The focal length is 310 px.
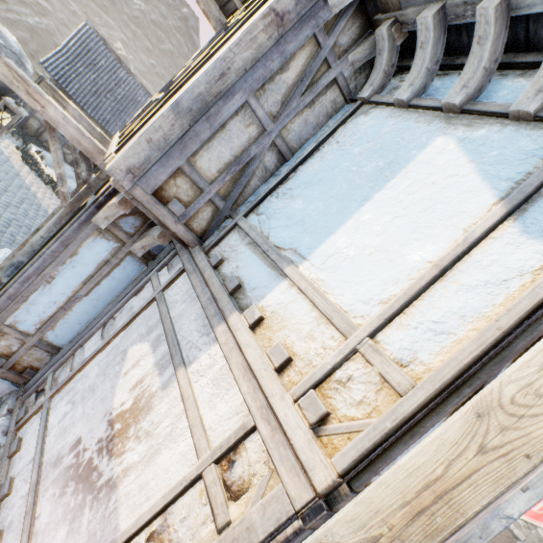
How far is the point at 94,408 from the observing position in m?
2.84

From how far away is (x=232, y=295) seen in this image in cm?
267

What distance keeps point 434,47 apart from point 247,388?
121 inches

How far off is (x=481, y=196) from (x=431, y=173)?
0.42 m

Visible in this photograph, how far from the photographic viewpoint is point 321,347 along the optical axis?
1919 mm

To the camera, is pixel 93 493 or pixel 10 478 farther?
pixel 10 478

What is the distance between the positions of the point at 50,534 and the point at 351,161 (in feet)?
12.8

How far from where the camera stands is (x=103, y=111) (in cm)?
1568

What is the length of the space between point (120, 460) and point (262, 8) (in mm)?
4243

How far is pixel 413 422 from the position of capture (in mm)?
1452

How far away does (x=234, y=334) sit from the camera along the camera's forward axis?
7.61ft

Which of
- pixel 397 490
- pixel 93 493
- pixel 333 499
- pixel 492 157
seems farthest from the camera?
pixel 93 493

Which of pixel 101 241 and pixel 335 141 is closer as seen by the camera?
pixel 335 141

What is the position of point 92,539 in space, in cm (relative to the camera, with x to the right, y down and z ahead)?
(-123, 184, 201)

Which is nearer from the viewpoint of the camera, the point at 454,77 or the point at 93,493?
the point at 93,493

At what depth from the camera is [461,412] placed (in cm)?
120

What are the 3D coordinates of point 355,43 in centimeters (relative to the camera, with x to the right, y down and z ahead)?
(84, -230, 322)

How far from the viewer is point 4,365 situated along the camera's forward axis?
12.3 ft

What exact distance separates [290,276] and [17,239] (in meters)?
9.05

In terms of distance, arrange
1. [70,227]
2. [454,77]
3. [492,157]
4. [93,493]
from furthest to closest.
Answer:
[70,227] → [454,77] → [93,493] → [492,157]

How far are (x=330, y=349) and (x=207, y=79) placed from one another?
263 cm

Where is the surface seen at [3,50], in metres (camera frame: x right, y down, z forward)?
(-12.66, -10.39, 14.43)

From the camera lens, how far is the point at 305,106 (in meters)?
3.29
